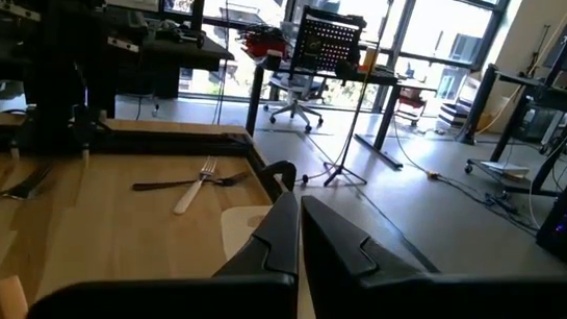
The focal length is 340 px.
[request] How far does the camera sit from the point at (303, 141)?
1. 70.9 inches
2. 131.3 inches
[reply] 2. 131.3 inches
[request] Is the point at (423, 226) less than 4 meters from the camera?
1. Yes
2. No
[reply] 1. Yes
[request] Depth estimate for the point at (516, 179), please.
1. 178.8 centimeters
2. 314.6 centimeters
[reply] 2. 314.6 centimeters
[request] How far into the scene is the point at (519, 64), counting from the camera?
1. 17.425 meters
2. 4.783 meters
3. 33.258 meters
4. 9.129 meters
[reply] 2. 4.783 meters
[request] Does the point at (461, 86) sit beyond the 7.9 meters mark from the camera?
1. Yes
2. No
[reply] 2. No
